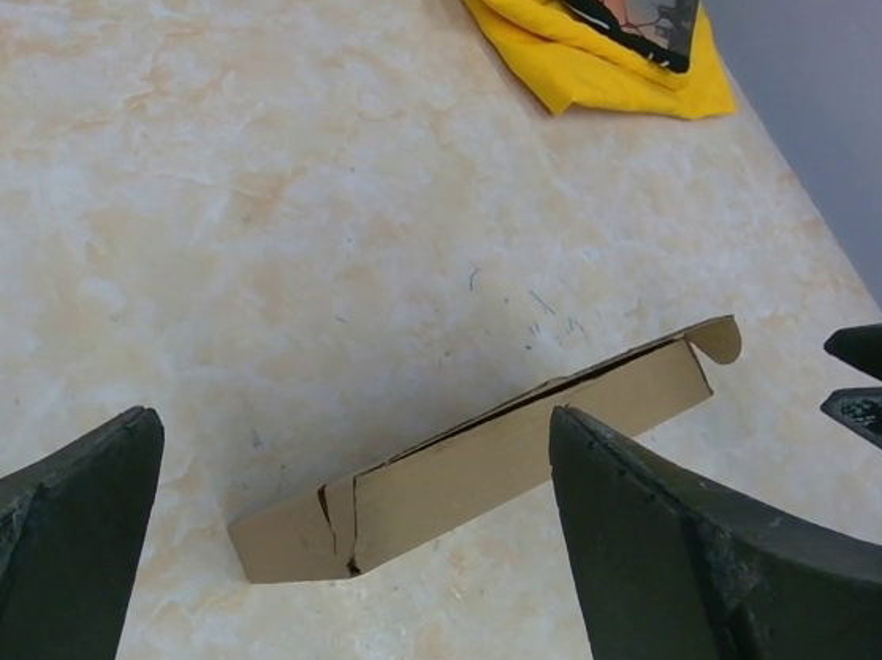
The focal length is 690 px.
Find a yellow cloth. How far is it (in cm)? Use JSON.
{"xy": [577, 68], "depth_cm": 53.0}
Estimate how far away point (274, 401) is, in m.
0.376
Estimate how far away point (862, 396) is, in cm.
26.6
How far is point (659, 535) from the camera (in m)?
0.095
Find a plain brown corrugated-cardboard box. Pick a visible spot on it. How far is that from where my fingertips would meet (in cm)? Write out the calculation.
Where the fingertips would meet: at (353, 426), depth ≈ 14.9 cm
Plain brown corrugated-cardboard box: at (349, 526), depth ≈ 22.4 cm
Forward = object depth - fingertip depth = 22.4 - 14.9 = 7.5 cm
Right of the fingertips ≈ -0.1 cm
Down from the fingertips ≈ 4.3 cm
Total distance = √(forward² + right² + down²) = √(7.5² + (-0.1)² + 4.3²) = 8.6 cm
